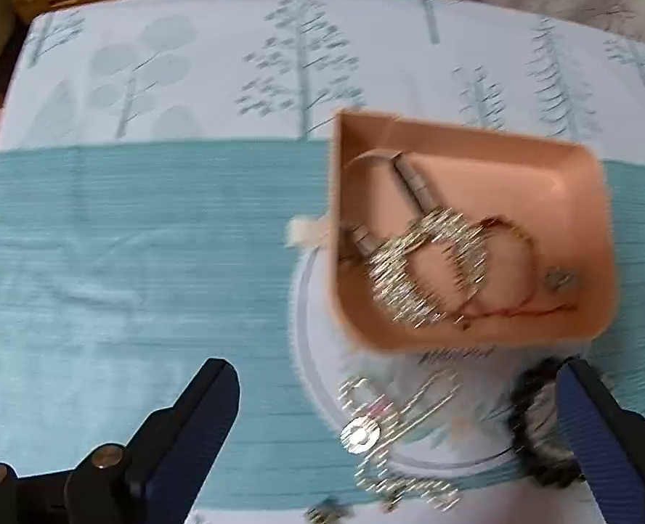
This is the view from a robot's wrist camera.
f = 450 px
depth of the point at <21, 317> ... 24.8 cm
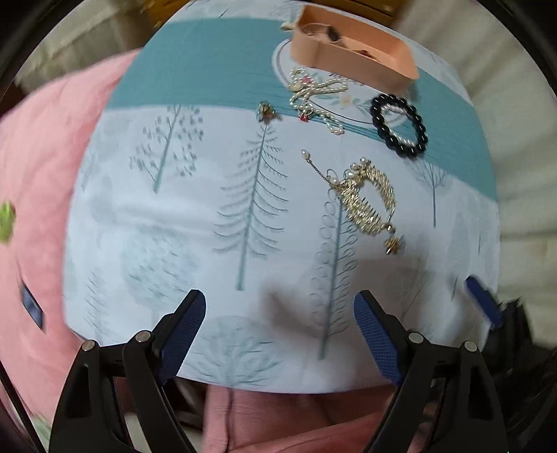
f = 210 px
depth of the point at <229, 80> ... 20.1 cm
